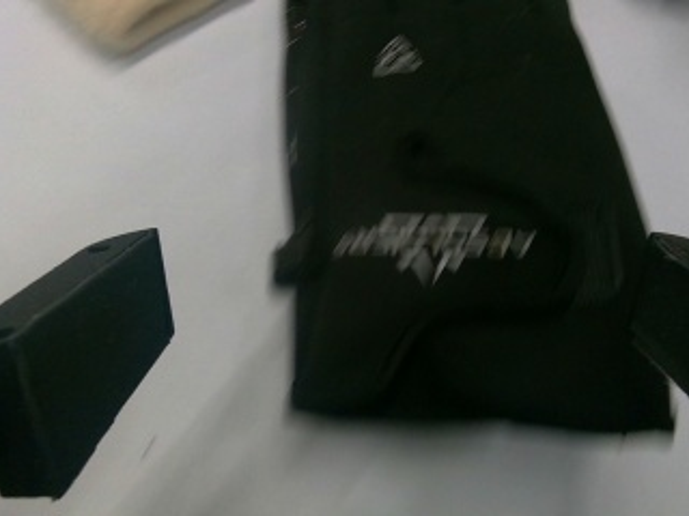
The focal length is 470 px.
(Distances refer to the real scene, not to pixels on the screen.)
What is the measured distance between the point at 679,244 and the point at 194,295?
12.7cm

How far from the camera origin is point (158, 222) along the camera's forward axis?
0.159 meters

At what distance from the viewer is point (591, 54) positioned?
20.2 centimetres

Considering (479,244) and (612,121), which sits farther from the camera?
(612,121)

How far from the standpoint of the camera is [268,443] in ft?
0.430

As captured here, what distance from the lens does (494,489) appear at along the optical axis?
0.128m

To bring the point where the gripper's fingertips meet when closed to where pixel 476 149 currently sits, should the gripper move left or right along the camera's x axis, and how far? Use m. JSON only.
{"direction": "right", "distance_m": 0.035}

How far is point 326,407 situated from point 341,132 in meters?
0.090

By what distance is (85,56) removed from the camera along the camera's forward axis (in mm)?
187

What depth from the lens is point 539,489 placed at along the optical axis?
0.128 m

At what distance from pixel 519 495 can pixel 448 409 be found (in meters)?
0.035

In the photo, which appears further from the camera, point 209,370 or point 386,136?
point 386,136

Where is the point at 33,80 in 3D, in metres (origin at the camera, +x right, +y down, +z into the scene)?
(-0.117, -0.067, 0.181)

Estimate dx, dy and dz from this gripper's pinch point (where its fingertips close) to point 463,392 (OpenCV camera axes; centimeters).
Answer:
(1.9, 3.8, 0.7)

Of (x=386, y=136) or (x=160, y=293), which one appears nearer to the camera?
(x=160, y=293)

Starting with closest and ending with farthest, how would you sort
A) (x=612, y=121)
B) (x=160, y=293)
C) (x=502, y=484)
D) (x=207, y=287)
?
(x=160, y=293) → (x=502, y=484) → (x=207, y=287) → (x=612, y=121)

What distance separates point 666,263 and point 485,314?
0.187ft

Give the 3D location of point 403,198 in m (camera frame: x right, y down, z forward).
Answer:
(0.018, -0.018, 0.143)

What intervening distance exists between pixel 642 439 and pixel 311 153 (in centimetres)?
13.8

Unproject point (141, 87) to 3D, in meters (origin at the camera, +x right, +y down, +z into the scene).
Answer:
(-0.077, -0.065, 0.182)

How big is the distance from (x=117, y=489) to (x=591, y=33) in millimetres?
253

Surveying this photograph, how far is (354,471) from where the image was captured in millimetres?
129

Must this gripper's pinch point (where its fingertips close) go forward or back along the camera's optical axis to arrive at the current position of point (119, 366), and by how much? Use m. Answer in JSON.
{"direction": "back", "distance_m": 0.036}

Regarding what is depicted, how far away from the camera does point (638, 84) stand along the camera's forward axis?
0.198 meters

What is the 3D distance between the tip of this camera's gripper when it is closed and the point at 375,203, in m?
0.037

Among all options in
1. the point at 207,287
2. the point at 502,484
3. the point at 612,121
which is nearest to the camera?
the point at 502,484

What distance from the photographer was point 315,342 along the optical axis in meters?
0.131
